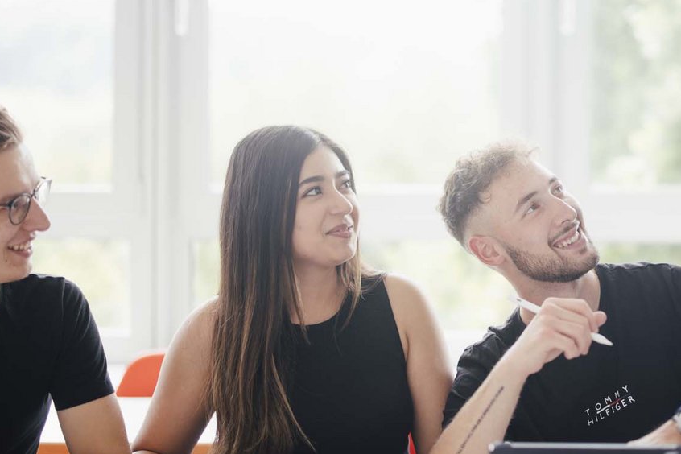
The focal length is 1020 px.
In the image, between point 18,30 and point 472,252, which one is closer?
point 472,252

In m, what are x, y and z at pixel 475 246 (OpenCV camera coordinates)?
(0.27, 0.04, 2.06)

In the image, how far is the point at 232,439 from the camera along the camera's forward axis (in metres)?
1.94

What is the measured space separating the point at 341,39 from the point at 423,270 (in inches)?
31.7

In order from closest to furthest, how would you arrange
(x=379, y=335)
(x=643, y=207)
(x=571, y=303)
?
(x=571, y=303) → (x=379, y=335) → (x=643, y=207)

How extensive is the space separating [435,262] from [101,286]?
111 cm

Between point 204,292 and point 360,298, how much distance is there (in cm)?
144

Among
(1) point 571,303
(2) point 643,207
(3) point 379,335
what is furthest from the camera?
(2) point 643,207

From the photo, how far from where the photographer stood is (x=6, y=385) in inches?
74.1

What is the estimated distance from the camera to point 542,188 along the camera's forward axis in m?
2.02

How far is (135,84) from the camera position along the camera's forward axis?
3323 millimetres

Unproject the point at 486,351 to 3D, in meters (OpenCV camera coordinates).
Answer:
(0.28, 0.24, 1.95)

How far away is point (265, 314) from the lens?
6.57 ft

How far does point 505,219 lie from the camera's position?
2.02 metres

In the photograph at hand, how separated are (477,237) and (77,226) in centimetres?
174

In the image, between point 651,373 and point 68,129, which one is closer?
point 651,373

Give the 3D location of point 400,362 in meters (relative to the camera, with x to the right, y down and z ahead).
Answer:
(0.12, 0.27, 2.02)

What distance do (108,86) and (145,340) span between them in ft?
2.74

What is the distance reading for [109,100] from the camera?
11.1 ft

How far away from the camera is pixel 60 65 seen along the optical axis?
3.39 metres

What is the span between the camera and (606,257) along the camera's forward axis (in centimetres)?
327

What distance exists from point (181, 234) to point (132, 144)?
1.09 ft

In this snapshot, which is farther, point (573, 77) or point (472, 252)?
point (573, 77)
